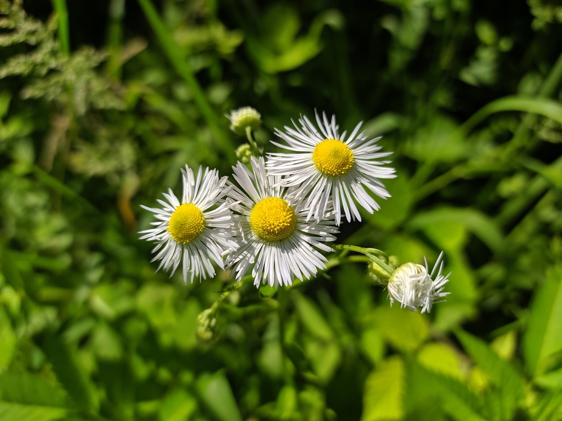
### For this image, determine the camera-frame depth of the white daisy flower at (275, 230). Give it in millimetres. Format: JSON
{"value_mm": 74}

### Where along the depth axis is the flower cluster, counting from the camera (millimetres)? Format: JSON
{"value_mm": 75}

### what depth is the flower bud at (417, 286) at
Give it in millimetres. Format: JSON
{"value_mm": 67}

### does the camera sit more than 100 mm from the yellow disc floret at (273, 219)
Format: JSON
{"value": false}

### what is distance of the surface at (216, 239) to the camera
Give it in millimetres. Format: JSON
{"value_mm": 74}

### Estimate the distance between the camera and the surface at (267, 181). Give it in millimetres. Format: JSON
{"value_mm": 76}

